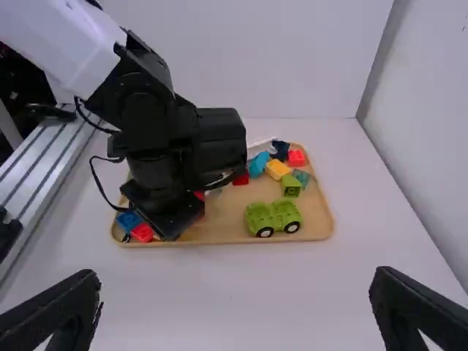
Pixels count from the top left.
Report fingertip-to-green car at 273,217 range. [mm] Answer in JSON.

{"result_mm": 396}

